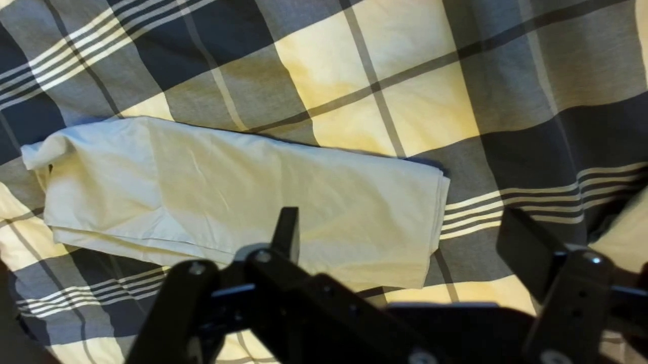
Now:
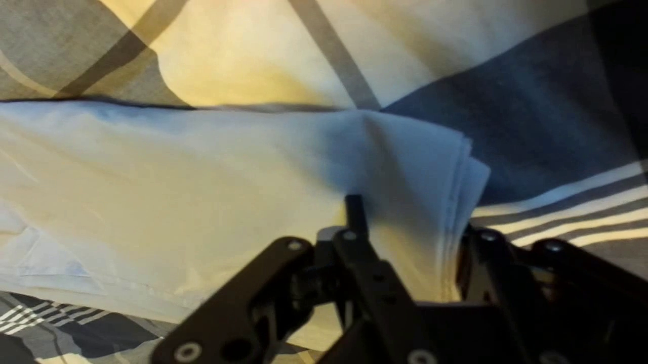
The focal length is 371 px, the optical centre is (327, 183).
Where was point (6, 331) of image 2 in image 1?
[39, 314]
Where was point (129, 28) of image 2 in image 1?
[306, 109]
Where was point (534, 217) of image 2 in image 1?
[462, 212]
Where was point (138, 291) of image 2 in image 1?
[231, 254]
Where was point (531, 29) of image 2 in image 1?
[462, 137]
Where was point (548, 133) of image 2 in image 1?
[467, 175]
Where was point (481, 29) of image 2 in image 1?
[447, 135]
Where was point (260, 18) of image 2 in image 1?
[368, 117]
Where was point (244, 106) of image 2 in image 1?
[347, 149]
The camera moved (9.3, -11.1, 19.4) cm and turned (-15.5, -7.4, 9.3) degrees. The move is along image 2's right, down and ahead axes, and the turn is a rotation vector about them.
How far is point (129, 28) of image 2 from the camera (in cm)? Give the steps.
Same point in image 1: (306, 109)
Lens distortion: small
With the camera's turn undone = (306, 109) rotated by (15.5, 7.4, -9.3) degrees = (333, -3)
Parallax in x = 333 − 129 = 204 px
Pixels from centre = 333 − 327 = 6 px
Depth = (focal length × move right − pixels from centre × move ahead) ÷ parallax = (371 × 9.3 − 6 × 19.4) ÷ 204 = (3450.3 − 116.4) ÷ 204 = 3333.9 ÷ 204 = 16.3 cm
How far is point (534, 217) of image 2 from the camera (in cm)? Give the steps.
Same point in image 1: (462, 212)
Lens distortion: small
With the camera's turn undone = (462, 212) rotated by (15.5, 7.4, -9.3) degrees = (518, 81)
Parallax in y = 81 − 217 = -136 px
Pixels from centre = 81 − 183 = -102 px
Depth = (focal length × move down − pixels from centre × move ahead) ÷ parallax = (371 × (-11.1) − (-102) × 19.4) ÷ (-136) = (-4118.1 − (-1978.8)) ÷ (-136) = -2139.3 ÷ (-136) = 15.7 cm
